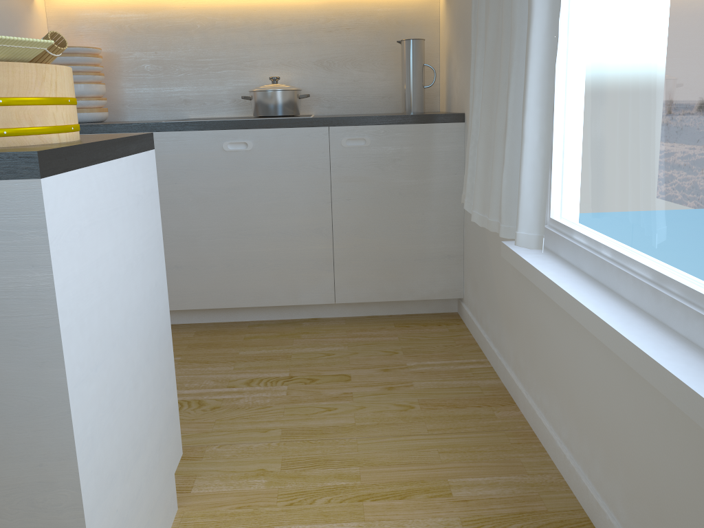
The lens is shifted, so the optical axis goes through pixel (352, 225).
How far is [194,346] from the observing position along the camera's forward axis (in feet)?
8.58

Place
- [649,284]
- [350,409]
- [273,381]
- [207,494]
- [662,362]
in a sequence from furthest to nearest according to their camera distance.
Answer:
[273,381], [350,409], [207,494], [649,284], [662,362]

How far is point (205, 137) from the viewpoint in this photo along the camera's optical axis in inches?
104

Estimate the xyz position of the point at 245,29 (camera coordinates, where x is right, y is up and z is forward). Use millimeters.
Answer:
(-546, 1009, 3126)

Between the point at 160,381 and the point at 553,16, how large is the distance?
1.31 meters

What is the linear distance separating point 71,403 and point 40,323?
0.45 ft

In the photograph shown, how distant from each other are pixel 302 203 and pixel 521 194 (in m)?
1.29

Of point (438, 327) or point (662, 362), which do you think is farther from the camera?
point (438, 327)

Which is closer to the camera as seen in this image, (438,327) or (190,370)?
(190,370)

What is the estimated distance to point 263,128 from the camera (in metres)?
2.65

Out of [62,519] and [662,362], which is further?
[662,362]

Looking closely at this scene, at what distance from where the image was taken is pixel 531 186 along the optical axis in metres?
1.60

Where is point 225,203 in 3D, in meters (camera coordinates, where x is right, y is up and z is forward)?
(-0.56, 0.10, 2.70)

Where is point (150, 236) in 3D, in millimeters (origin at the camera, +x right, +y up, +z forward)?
(-465, -26, 1404)

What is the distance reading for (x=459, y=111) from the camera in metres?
2.78

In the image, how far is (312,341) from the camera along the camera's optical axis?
264cm

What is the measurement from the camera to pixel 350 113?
10.6 feet

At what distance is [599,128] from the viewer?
157cm

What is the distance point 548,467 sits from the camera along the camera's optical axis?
169 centimetres

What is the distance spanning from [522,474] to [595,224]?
0.71m

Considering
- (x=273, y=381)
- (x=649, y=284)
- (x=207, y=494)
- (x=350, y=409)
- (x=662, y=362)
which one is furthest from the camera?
(x=273, y=381)

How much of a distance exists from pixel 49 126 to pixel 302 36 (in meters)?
2.25

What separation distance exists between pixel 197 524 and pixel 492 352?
49.6 inches
